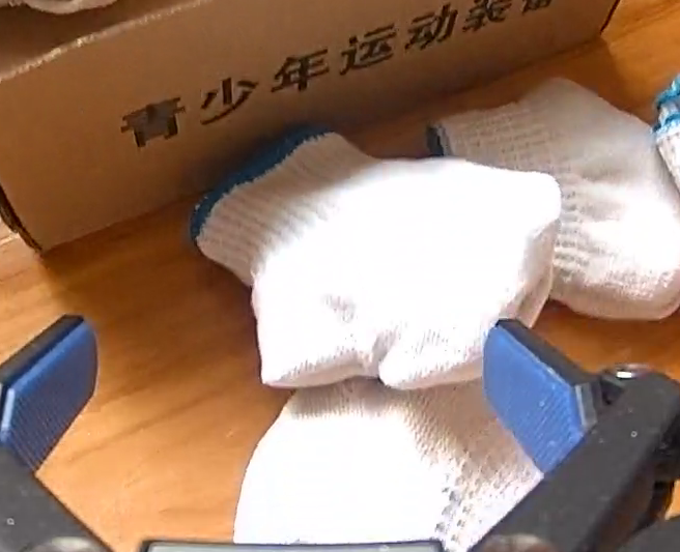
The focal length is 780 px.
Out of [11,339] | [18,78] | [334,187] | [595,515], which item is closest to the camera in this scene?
[595,515]

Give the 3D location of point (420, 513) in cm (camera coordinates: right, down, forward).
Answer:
(2.5, 7.4, 23.2)

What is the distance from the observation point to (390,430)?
24.1 cm

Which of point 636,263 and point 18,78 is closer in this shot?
point 18,78

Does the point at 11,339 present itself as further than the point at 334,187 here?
Yes

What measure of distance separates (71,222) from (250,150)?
7.7 centimetres

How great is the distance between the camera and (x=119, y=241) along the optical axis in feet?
0.990

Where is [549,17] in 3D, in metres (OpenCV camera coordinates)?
(0.095, -0.112, 0.321)

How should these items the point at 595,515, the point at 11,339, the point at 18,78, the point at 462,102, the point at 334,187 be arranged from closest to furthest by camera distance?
the point at 595,515
the point at 18,78
the point at 334,187
the point at 11,339
the point at 462,102

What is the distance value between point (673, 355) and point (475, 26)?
0.160 meters

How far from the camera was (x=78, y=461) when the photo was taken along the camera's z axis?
26.7 cm

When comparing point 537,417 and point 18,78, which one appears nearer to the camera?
point 537,417

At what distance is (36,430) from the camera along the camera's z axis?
0.367ft

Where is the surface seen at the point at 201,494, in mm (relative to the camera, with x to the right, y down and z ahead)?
(-48, 80, 268)

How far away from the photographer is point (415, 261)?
8.84 inches

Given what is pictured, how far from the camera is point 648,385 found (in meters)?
0.102

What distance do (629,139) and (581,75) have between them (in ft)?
0.230

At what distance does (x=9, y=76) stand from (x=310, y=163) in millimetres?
116

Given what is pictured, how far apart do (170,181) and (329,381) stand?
112 millimetres

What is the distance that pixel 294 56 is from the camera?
0.860 feet

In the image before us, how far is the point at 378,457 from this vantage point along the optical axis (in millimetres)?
238

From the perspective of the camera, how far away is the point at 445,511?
233mm

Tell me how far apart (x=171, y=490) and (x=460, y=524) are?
4.06 inches
